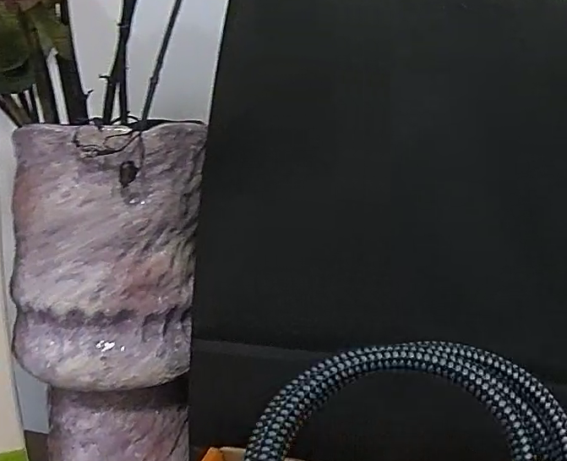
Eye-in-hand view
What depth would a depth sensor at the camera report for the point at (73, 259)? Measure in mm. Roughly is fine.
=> About 327 mm
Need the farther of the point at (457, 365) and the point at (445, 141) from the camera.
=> The point at (445, 141)
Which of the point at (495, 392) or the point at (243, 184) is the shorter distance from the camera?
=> The point at (495, 392)
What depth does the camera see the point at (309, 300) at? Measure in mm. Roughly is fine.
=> About 321 mm
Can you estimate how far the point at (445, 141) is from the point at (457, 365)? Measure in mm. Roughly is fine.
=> About 170 mm
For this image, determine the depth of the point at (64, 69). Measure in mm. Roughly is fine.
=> About 322 mm
